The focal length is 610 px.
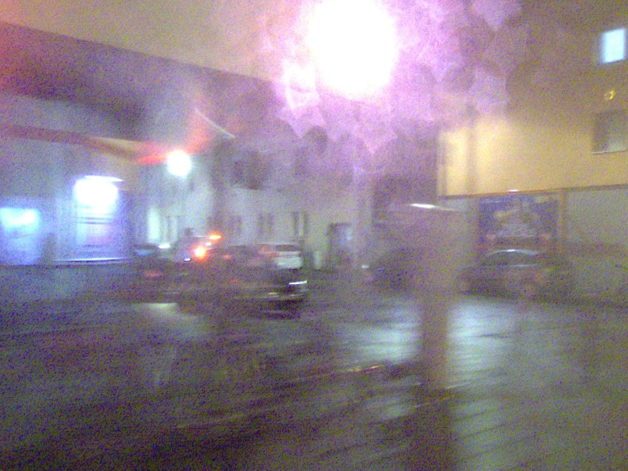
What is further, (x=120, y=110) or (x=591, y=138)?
(x=591, y=138)

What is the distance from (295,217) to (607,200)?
20413 mm

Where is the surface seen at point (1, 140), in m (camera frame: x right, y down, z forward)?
(-3.72, -1.09, 7.61)

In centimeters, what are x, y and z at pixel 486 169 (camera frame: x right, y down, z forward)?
(671, -248, 2342)

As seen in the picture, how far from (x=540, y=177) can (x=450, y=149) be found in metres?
4.48

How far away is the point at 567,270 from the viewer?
17509mm

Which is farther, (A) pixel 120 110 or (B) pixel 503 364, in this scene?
(B) pixel 503 364

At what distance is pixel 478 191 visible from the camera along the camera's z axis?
22.8m

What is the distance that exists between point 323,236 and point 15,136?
26.7 metres

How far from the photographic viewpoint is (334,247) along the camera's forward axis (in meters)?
33.5

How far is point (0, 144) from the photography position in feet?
25.0

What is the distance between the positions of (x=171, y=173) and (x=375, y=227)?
1041 inches

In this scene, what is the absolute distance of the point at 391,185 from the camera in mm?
31382

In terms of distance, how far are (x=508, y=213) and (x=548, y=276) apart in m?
5.66

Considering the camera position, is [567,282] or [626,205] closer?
[567,282]

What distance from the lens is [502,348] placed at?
27.8 ft

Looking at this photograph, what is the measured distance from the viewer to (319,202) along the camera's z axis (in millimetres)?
34400

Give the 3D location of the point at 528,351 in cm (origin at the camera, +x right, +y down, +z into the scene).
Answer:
(302, 157, 837)

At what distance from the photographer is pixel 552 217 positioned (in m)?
21.1

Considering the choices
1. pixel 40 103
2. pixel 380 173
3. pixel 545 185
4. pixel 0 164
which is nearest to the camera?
pixel 0 164

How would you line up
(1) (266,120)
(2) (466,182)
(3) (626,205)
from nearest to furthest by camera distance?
(1) (266,120)
(3) (626,205)
(2) (466,182)

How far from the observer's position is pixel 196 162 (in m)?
48.5

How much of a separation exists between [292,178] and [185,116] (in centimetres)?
2645
